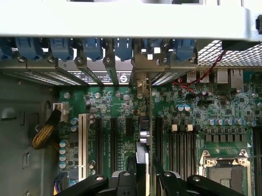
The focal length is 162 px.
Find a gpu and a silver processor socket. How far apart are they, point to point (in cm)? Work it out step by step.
Gpu: pixel (142, 153), depth: about 12.5 cm
Silver processor socket: pixel (228, 171), depth: about 22.5 cm
Difference in the image plane: about 14.2 cm
Depth difference = 22.5 - 12.5 = 10.0 cm
Distance = sqrt(difference in the image plane^2 + depth difference^2) = sqrt(14.2^2 + 10.0^2) = 17.4 cm
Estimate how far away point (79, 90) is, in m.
0.224
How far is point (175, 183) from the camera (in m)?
0.086
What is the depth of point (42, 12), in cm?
7.2
